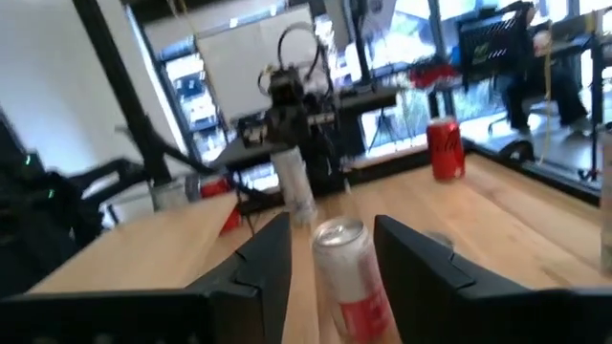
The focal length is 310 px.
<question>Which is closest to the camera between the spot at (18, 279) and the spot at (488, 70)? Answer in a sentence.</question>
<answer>Looking at the spot at (18, 279) and the spot at (488, 70), what sits nearer the lens is the spot at (18, 279).</answer>
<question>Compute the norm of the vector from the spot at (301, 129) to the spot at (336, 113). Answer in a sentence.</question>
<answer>Measured point to point, the spot at (301, 129) and the spot at (336, 113) are 2.9 inches apart.</answer>
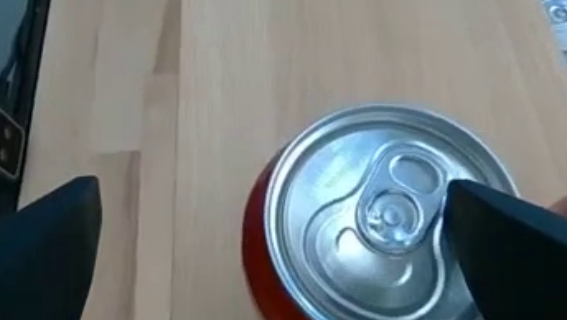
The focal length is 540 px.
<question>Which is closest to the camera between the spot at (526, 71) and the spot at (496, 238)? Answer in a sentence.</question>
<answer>Looking at the spot at (526, 71) and the spot at (496, 238), what sits nearer the lens is the spot at (496, 238).</answer>
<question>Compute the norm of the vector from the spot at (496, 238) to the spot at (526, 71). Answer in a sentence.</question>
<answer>Measured point to point, the spot at (496, 238) and the spot at (526, 71) are 8.1 inches apart.</answer>
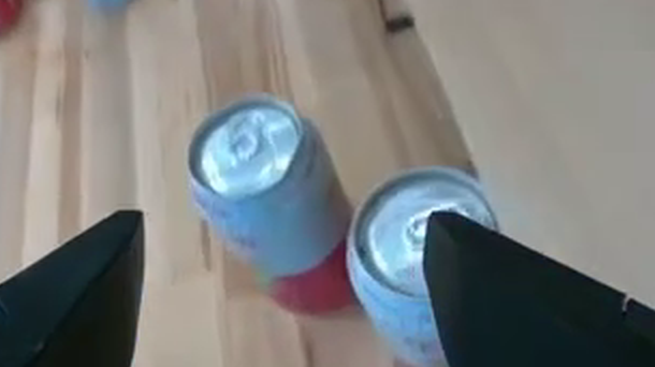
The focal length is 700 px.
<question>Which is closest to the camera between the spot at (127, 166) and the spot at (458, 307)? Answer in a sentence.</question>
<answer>Looking at the spot at (127, 166) and the spot at (458, 307), what sits nearer the lens is the spot at (458, 307).</answer>
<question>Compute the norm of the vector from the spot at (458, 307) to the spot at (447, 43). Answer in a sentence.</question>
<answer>Measured point to point, the spot at (458, 307) and the spot at (447, 43) are 7.6 inches apart.</answer>
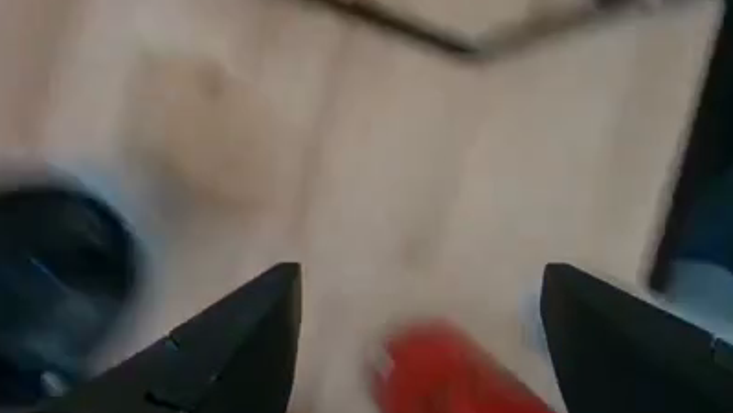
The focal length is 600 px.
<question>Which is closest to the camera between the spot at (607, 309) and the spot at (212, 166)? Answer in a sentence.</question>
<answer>Looking at the spot at (607, 309) and the spot at (212, 166), what sits nearer the lens is the spot at (607, 309).</answer>
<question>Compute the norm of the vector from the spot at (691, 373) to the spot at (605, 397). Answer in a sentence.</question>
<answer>Measured point to point, the spot at (691, 373) and the spot at (605, 397) are 0.8 inches apart.</answer>
